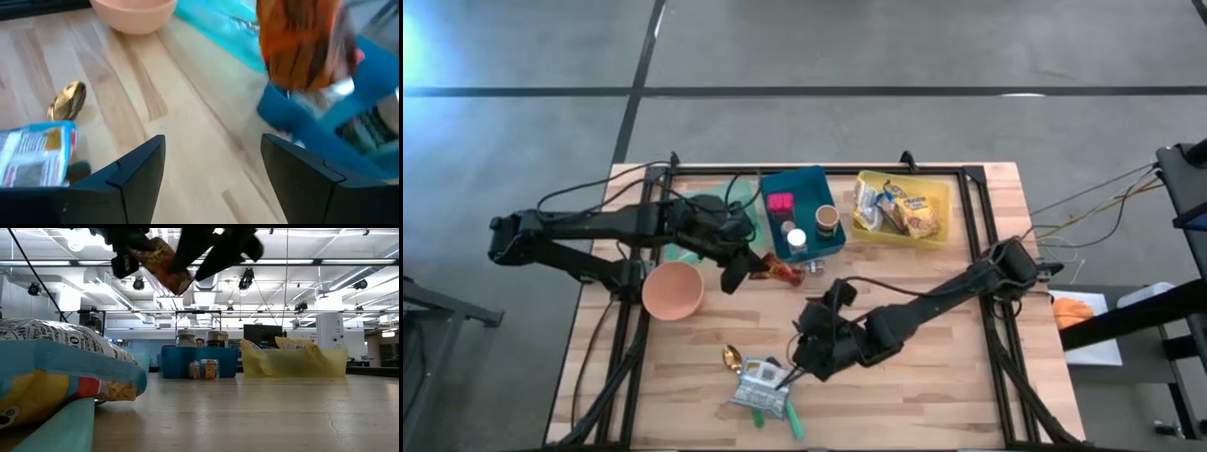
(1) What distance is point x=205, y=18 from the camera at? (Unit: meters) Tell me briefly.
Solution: Looks like 0.382 m.
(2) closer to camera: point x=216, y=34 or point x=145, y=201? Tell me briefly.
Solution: Point x=145, y=201, it seems.
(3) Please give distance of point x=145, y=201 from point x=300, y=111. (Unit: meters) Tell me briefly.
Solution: roughly 0.237 m
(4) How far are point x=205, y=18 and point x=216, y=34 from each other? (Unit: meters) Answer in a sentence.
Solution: It's about 0.036 m.
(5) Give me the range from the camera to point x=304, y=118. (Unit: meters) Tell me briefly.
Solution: Approximately 0.260 m.
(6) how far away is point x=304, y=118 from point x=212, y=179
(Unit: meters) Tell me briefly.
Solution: Estimated: 0.141 m.
